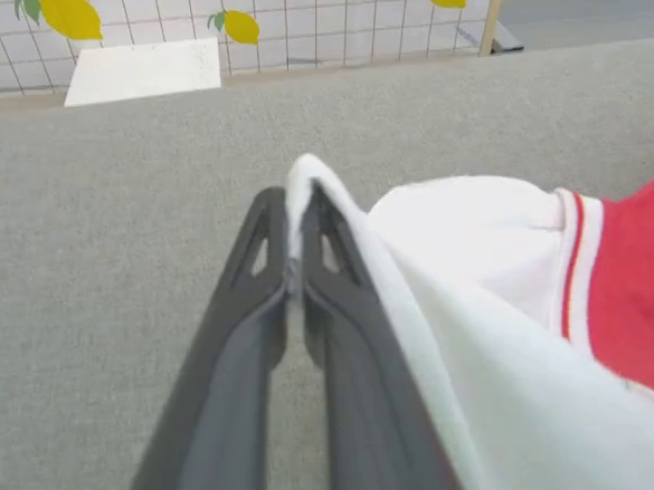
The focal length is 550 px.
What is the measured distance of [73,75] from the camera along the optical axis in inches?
32.20

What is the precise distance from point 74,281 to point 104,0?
653 millimetres

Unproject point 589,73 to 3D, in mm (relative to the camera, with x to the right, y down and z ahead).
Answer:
(184, -121, 382)

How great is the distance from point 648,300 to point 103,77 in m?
0.744

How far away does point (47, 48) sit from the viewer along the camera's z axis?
776 mm

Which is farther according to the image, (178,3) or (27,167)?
(178,3)

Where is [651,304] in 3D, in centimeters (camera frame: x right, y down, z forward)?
(12.8, 2.3, 23.0)

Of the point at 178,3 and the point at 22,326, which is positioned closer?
the point at 22,326

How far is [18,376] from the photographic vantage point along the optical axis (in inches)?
8.64

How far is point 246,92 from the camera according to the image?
14.42 inches

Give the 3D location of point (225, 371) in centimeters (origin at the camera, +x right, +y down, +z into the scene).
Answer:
(-1.3, 1.6, 6.9)

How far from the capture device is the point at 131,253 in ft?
0.852

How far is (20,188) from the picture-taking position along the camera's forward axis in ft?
0.962

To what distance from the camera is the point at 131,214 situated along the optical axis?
0.277 m

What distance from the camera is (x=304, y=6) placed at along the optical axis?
81.0 centimetres

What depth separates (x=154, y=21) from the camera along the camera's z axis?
2.555 feet

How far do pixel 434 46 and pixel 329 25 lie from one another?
0.632 feet

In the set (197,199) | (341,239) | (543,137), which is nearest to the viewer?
(341,239)

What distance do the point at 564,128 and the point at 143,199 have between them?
9.77 inches

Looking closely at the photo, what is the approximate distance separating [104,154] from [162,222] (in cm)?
7.6

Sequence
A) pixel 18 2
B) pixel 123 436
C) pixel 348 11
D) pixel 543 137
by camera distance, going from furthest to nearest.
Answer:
1. pixel 348 11
2. pixel 18 2
3. pixel 543 137
4. pixel 123 436

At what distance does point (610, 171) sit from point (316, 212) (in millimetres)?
261

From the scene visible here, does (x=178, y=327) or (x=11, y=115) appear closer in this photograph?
(x=178, y=327)
